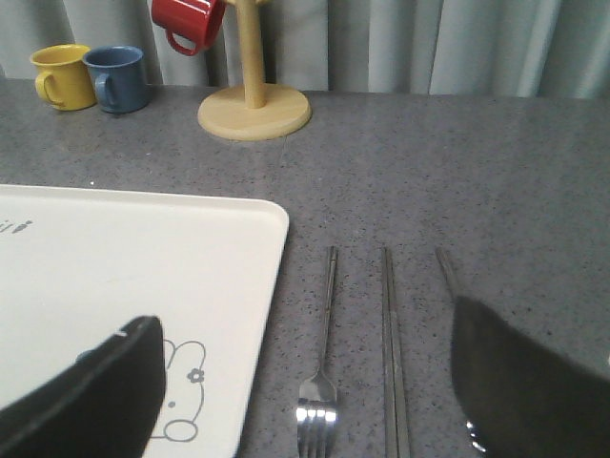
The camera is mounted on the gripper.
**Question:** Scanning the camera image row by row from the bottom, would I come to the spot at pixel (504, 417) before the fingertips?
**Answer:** Yes.

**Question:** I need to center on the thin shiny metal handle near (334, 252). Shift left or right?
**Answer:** In the photo, the thin shiny metal handle near (334, 252) is found to the right of the gripper.

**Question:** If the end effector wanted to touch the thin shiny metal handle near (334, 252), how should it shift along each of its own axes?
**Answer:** The TCP reaches the thin shiny metal handle near (334, 252) after a tool-frame translation of 2.3 centimeters to the right, 10.1 centimeters down and 27.5 centimeters forward.

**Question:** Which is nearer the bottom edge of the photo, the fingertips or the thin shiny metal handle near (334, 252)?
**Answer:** The fingertips are nearer the bottom of the photo than the thin shiny metal handle near (334, 252).

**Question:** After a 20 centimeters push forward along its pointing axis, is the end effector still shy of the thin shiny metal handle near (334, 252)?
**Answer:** Yes.

